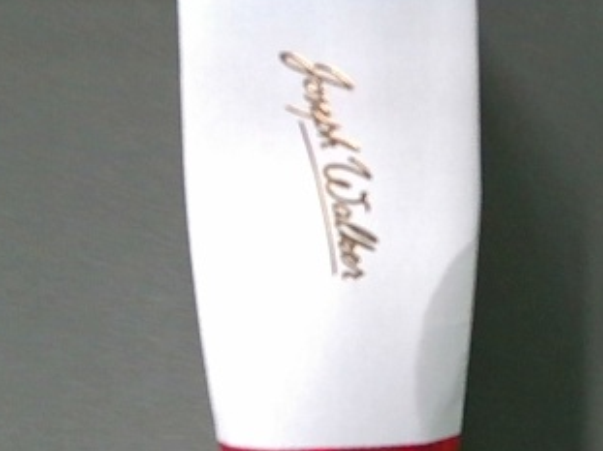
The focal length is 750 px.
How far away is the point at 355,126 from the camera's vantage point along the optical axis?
10.1 centimetres

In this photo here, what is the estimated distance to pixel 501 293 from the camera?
18.6 cm

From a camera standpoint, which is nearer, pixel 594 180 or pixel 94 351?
pixel 594 180

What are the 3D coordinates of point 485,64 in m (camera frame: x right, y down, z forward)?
(0.047, -0.041, 0.186)

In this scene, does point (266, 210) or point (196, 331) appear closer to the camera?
point (266, 210)

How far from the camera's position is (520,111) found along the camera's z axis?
0.606ft

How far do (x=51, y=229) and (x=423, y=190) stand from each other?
5.33 inches

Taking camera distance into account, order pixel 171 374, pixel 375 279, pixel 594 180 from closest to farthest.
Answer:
1. pixel 375 279
2. pixel 594 180
3. pixel 171 374

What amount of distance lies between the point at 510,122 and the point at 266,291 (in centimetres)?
10.7

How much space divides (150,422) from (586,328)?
11.6cm

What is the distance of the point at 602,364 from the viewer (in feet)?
0.596

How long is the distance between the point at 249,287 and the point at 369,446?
2.7 centimetres

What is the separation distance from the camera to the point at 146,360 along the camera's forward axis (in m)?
0.204

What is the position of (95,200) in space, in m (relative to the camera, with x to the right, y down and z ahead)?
(-0.052, -0.006, 0.206)

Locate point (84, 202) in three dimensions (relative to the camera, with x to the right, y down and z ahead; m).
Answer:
(-0.055, -0.006, 0.206)

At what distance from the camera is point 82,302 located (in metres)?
0.207

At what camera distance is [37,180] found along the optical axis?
0.685 feet

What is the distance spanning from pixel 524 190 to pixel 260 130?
0.102 metres

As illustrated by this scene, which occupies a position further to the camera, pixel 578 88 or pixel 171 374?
pixel 171 374

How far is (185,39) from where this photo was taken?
10.6 centimetres

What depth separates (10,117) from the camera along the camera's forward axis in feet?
0.689

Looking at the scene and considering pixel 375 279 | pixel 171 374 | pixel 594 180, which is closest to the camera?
pixel 375 279
